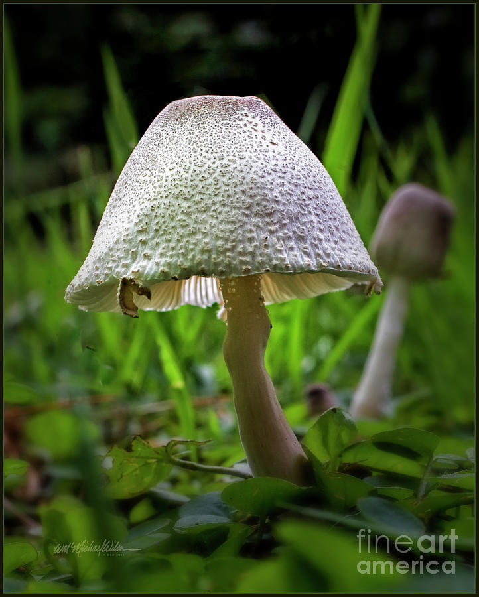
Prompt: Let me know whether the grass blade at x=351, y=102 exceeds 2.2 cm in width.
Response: No.

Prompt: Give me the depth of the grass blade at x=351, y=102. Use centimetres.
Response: 27.2 cm.

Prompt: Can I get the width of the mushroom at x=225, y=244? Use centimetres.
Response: 9.2 cm.

